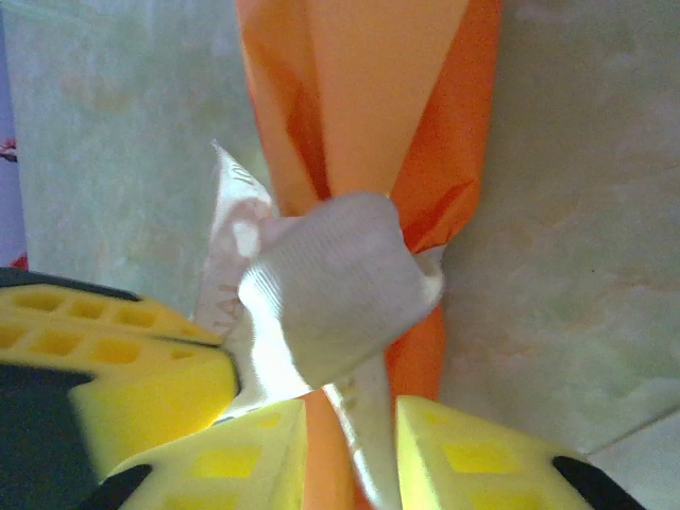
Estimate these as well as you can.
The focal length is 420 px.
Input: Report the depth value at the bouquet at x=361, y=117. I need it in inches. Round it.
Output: 5 inches.
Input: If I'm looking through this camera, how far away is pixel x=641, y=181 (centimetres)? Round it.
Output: 12 centimetres.
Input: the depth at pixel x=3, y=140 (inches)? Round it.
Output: 24 inches.
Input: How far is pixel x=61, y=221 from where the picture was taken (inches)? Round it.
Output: 18 inches.
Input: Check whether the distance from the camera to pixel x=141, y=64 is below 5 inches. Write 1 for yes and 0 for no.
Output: 0
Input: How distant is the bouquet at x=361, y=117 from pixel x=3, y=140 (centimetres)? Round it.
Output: 73 centimetres.
